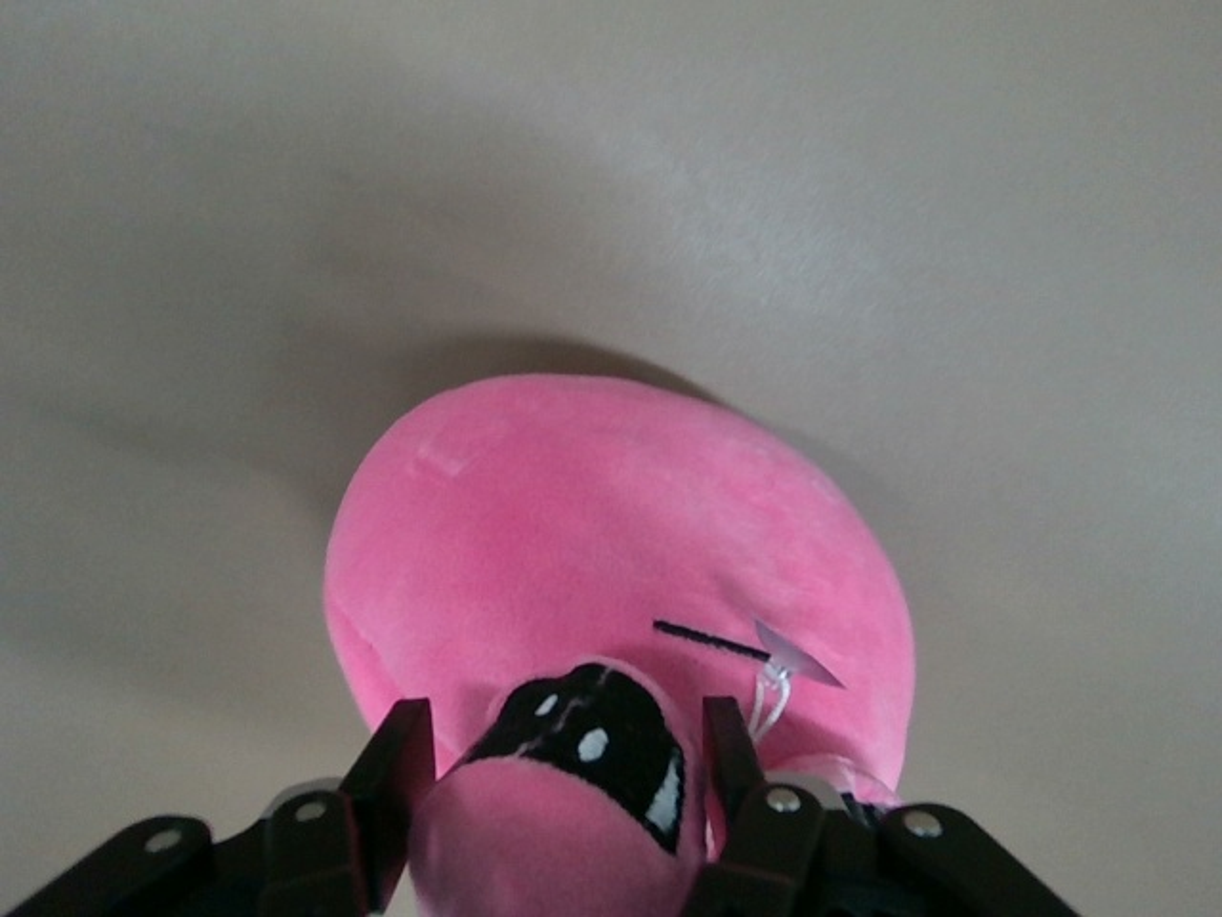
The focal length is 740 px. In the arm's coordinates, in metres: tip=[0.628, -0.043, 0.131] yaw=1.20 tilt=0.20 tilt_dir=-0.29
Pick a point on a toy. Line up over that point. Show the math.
Toy: pixel (611, 537)
Going straight down, the gripper lands at: (577, 508)
Gap right in the image ≈ 0.012 m
Gap up in the image ≈ 0.028 m, ignoring height (the point only appears below the landing spot because of the viewpoint)
Image right, in the arm's axes = (cos(yaw), sin(yaw)) = (cos(1.20), sin(1.20)) = (0.362, 0.932)
Image up, in the arm's axes = (-sin(yaw), cos(yaw)) = (-0.932, 0.362)
Move = gap right × image right + gap up × image up = 0.012 × (0.362, 0.932) + 0.028 × (-0.932, 0.362) = (-0.022, 0.021) m
Target = tip + move = (0.628, -0.043) + (-0.022, 0.021) = (0.606, -0.022) m
Length of the move = √((-0.022)² + 0.021²) = 0.030 m
Lined up to begin with (within 0.02 m)? 0.030 ≥ 0.02, so no
